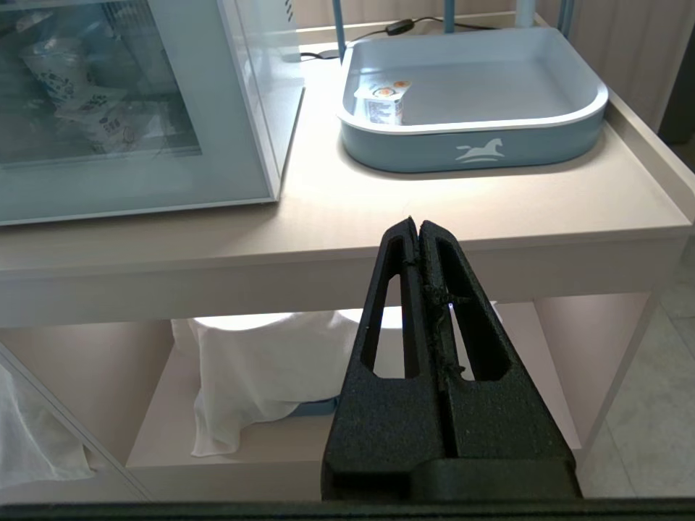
What is the Euclidean distance between the spot at pixel x=61, y=405 and the spot at pixel x=328, y=188? (Unit: centimetres) Number only.
Answer: 54.2
Tell me how far into the scene the spot at pixel x=61, y=405 sits, measured from the camera. (Unit: centimetres) Number only.
Answer: 73.3
Is the spot at pixel x=535, y=184 nearer than 90 cm to the camera or not? Answer yes or no.
Answer: yes
I'm trying to tell which is farther from the camera, the spot at pixel x=328, y=188 or the spot at pixel x=646, y=110.
Answer: spot at pixel x=646, y=110
